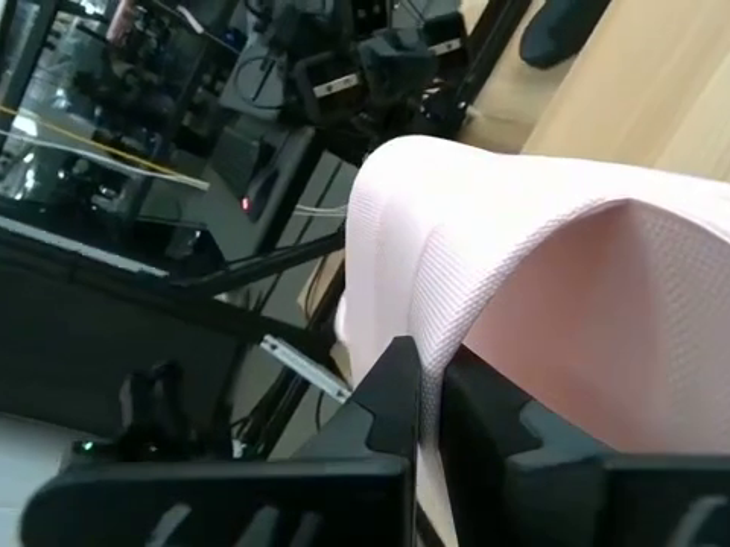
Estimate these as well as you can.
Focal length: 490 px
Tell which is farther away: point <374, 34> or point <114, 383>. -> Point <114, 383>.
Tell which is farther away: point <272, 120> or point <482, 60>. -> Point <272, 120>.
Tell which is farther away: point <613, 114> or point <394, 233>. -> Point <613, 114>.
Camera distance of point <82, 128>? -> About 313.3 centimetres.
Point <82, 128> from point <482, 60>, distance? -> About 318.0 centimetres.
Let me check the distance from point <374, 34> to point <114, 383>. -> About 294.9 centimetres.
Measure the straight-line distance from point <272, 120> to point <613, 114>. -> About 100.8 centimetres.
